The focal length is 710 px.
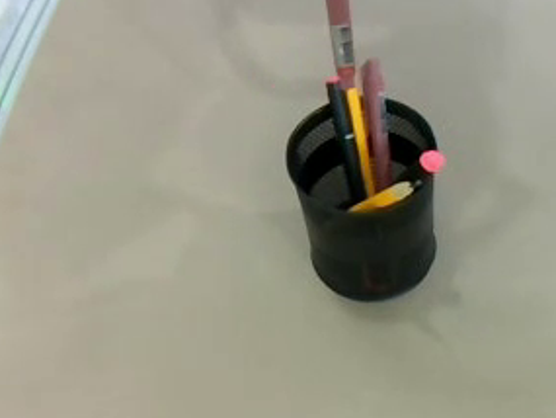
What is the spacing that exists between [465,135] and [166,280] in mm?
236

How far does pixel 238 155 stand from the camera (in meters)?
0.530

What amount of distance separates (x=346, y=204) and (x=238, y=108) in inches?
7.25

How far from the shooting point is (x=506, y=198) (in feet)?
1.530

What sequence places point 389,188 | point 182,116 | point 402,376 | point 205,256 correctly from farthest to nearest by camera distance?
1. point 182,116
2. point 205,256
3. point 402,376
4. point 389,188

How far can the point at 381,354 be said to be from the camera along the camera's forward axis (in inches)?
16.45

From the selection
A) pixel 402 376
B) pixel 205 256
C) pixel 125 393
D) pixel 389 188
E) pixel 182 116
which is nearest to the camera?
pixel 389 188

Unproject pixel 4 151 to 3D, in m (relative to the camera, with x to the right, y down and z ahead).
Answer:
(-0.236, -0.053, 0.584)

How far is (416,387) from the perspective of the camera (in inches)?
15.80

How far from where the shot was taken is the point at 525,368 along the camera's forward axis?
39.5 centimetres

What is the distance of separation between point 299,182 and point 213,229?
0.419 feet

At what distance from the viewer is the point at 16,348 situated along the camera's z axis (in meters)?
0.468

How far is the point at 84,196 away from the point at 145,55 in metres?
0.152

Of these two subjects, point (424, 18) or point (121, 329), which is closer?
point (121, 329)

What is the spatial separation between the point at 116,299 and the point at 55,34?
1.050 ft

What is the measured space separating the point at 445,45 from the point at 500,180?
145mm

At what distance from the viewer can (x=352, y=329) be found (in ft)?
1.416

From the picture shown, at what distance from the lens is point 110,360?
17.71 inches

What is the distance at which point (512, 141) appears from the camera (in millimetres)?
494

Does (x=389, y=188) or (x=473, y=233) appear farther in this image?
(x=473, y=233)

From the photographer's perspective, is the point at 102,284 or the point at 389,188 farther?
the point at 102,284

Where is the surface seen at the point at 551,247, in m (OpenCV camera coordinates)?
(0.177, 0.023, 0.439)

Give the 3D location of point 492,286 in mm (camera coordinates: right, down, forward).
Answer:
(135, 48, 431)
